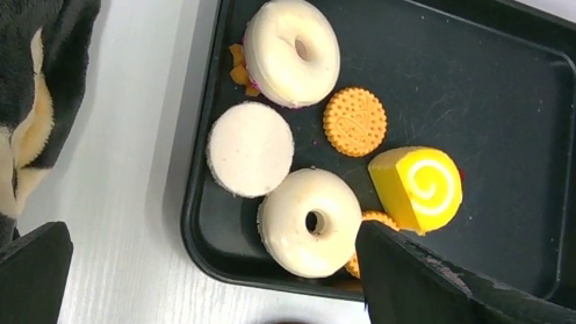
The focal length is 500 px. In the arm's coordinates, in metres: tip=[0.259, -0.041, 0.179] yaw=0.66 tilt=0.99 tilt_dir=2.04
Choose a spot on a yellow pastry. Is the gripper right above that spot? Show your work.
Yellow pastry: at (415, 173)
Spot straight below the gripper: (139, 221)
Gap right in the picture: about 0.179 m
Gap up in the picture: about 0.030 m
Picture right, in the arm's axes = (cos(yaw), sin(yaw)) = (cos(0.66), sin(0.66)) = (0.790, 0.613)
Picture up, in the arm's axes = (-sin(yaw), cos(yaw)) = (-0.613, 0.790)
Move = gap right * picture right + gap up * picture up = 0.179 * (0.790, 0.613) + 0.030 * (-0.613, 0.790) = (0.123, 0.133) m
New position = tip + move = (0.259, -0.041) + (0.123, 0.133) = (0.382, 0.092) m
Length of the move = sqrt(0.123^2 + 0.133^2) = 0.181 m
Lined up (within 0.02 m)? 0.181 >= 0.02, so no
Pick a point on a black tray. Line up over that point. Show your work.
Black tray: at (489, 74)
Spot straight below the gripper: (139, 221)
Gap right in the picture: about 0.279 m
Gap up in the picture: about 0.114 m
Picture right, in the arm's axes = (cos(yaw), sin(yaw)) = (cos(0.66), sin(0.66)) = (0.790, 0.613)
Picture up, in the arm's axes = (-sin(yaw), cos(yaw)) = (-0.613, 0.790)
Move = gap right * picture right + gap up * picture up = 0.279 * (0.790, 0.613) + 0.114 * (-0.613, 0.790) = (0.151, 0.261) m
New position = tip + move = (0.259, -0.041) + (0.151, 0.261) = (0.410, 0.220) m
Length of the move = sqrt(0.151^2 + 0.261^2) = 0.302 m
Lined up to begin with (within 0.02 m)? 0.302 >= 0.02, so no
